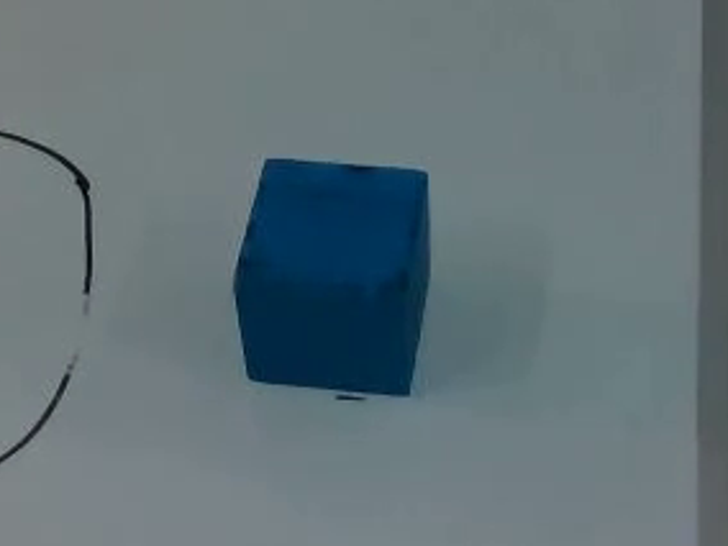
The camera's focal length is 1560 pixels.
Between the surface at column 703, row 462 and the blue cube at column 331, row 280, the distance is 123 mm.
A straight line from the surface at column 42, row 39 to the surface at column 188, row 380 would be 179 mm long.
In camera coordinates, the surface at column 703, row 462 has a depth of 458 mm.
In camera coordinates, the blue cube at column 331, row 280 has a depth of 441 mm.
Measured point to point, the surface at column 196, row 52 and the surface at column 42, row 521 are 208 mm apart.
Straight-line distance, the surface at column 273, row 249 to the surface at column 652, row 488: 130 mm.
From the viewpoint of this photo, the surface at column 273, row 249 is 449 mm away.
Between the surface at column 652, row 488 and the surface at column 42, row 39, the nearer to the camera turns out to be the surface at column 652, row 488.
